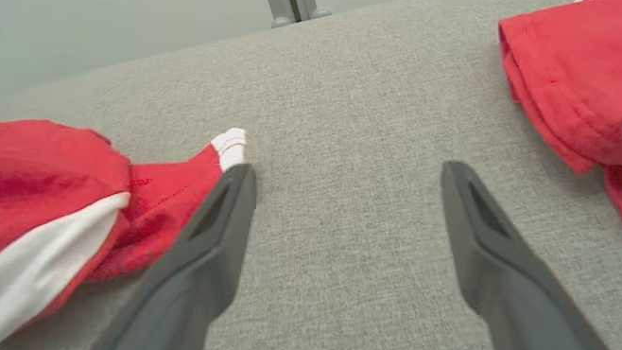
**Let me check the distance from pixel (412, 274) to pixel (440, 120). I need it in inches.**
4.0

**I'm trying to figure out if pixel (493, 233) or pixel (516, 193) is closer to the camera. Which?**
pixel (493, 233)

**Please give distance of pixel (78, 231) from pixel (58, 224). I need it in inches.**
0.3

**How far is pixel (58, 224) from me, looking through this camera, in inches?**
7.9

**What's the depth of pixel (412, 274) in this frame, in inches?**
7.7

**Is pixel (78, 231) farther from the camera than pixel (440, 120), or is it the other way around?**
pixel (440, 120)

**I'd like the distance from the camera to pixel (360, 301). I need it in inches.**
7.6

